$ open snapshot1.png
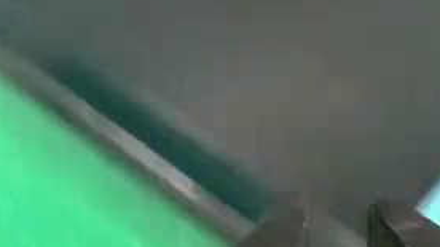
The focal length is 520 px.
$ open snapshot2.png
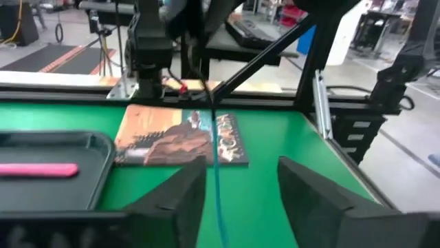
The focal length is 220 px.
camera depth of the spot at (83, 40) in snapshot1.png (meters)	0.233
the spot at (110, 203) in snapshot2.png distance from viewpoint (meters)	0.280
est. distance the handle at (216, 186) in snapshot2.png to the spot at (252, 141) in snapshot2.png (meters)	0.129
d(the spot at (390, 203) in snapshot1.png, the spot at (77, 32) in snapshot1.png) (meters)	0.177
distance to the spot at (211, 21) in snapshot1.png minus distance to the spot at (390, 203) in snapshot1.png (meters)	0.116
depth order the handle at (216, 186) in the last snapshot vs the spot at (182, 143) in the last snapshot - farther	spot at (182, 143) in the last snapshot
